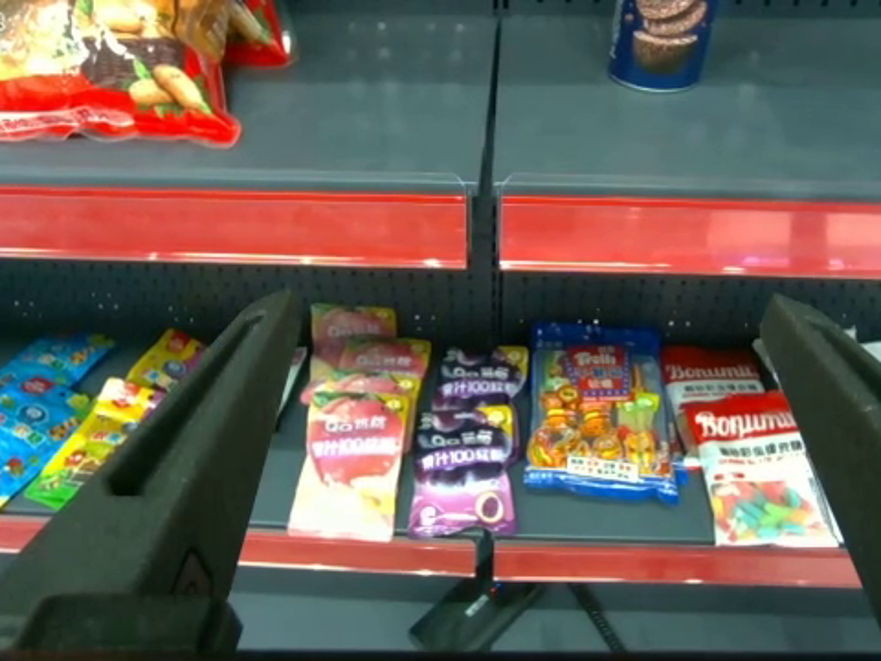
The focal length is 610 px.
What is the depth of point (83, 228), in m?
0.343
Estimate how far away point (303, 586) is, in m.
0.938
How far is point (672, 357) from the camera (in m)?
0.767
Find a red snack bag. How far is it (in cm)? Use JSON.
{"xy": [92, 67], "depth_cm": 35.4}
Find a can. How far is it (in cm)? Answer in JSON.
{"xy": [667, 39], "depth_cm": 39.1}
